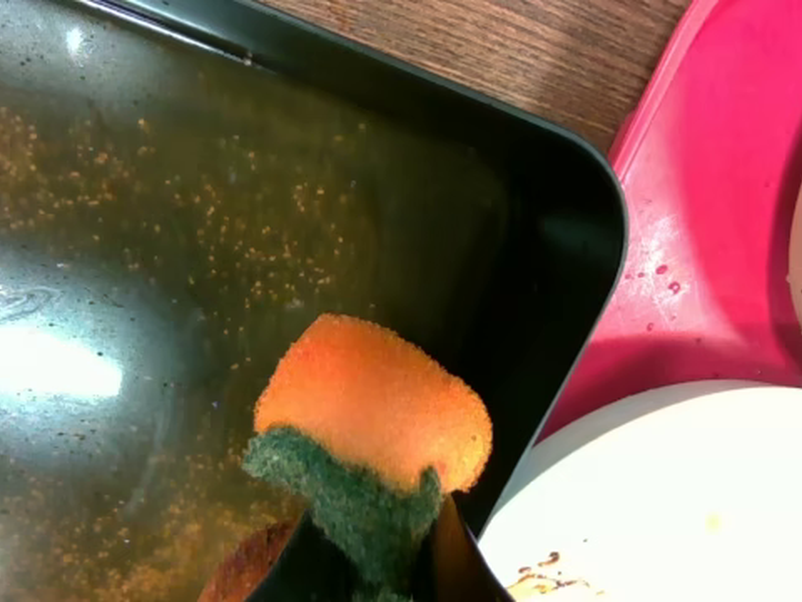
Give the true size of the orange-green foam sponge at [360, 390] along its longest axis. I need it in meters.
approx. 0.04 m

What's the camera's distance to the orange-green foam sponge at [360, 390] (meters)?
approx. 0.08 m

